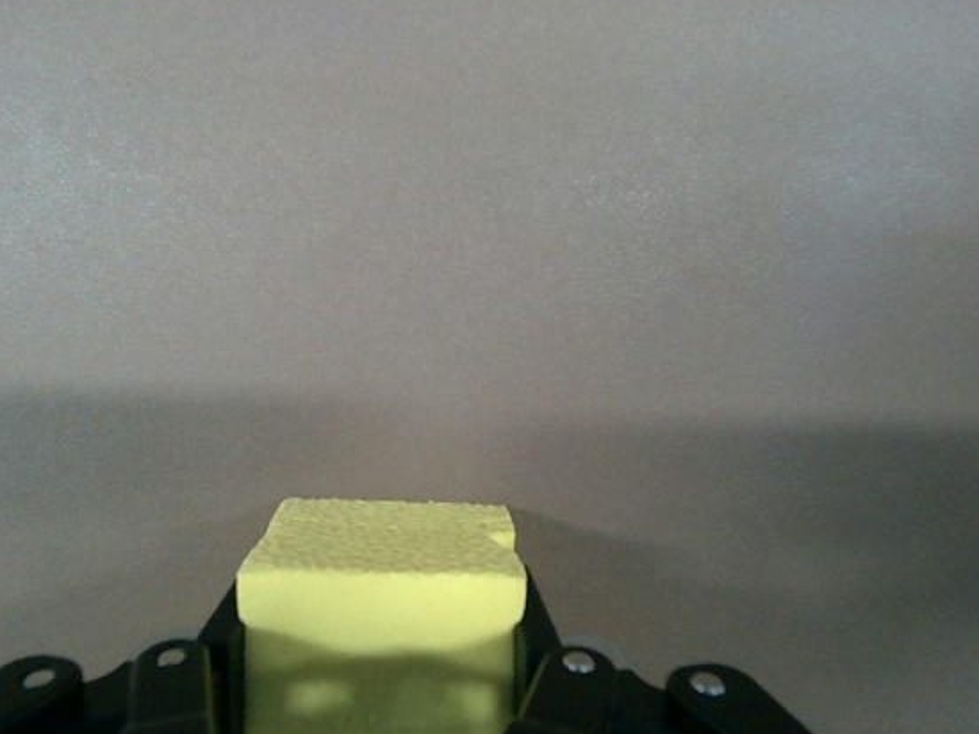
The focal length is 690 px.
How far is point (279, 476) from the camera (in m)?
0.18
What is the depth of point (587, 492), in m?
0.18
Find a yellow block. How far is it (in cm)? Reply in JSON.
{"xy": [380, 608], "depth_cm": 12.4}
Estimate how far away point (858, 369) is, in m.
0.18
